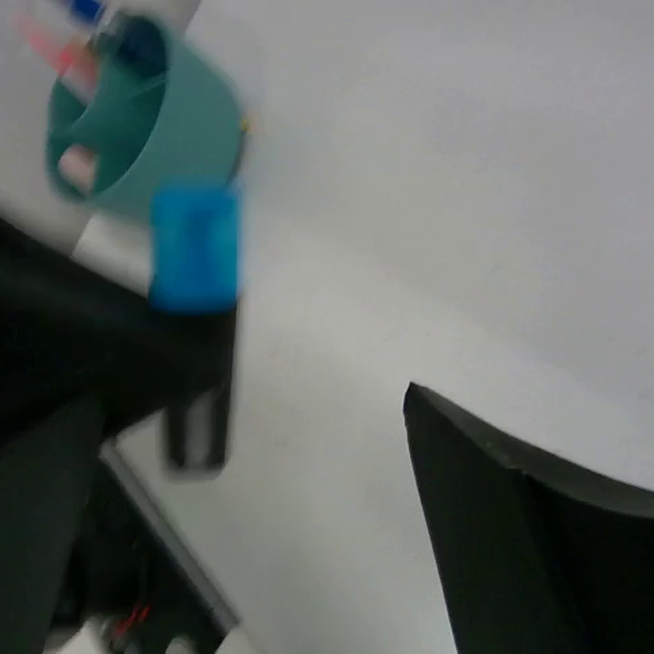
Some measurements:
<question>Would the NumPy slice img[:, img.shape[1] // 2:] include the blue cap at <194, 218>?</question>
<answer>no</answer>
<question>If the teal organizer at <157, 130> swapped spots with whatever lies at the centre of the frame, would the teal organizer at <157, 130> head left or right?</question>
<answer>right</answer>
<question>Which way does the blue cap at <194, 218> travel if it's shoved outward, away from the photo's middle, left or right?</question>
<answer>left</answer>
